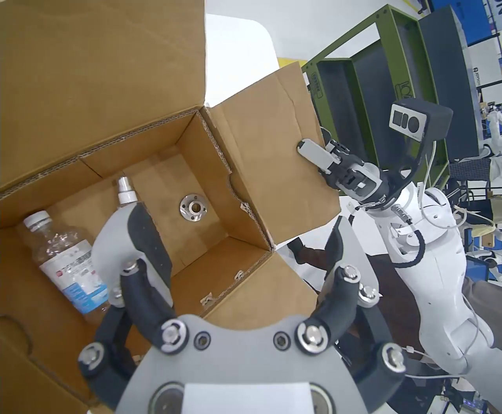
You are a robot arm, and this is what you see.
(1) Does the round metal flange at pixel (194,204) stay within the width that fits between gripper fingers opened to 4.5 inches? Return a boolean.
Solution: true
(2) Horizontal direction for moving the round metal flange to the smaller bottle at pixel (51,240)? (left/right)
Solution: left
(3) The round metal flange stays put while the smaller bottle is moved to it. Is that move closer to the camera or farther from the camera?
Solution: farther
